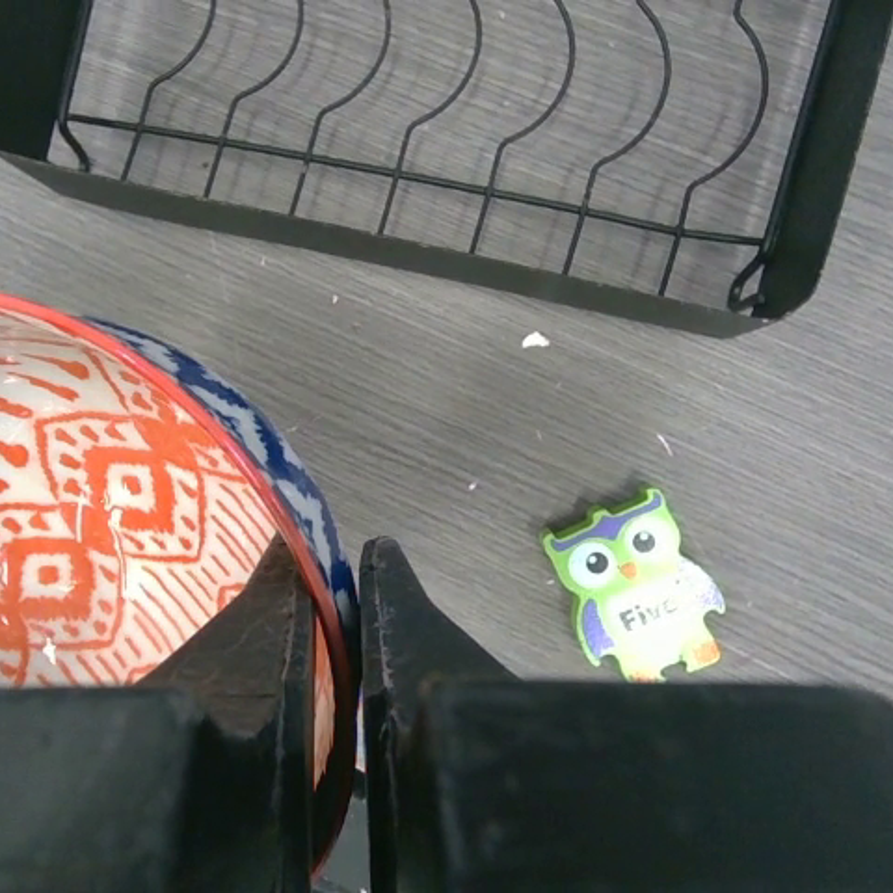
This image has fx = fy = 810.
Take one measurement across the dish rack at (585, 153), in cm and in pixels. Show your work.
Physical size: about 27.5 cm
Edges: (21, 168), (851, 168)
Apparent size = 851 - 21 = 830 px
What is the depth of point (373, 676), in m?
0.090
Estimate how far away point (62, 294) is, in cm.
35.0
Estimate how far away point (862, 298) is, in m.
0.304
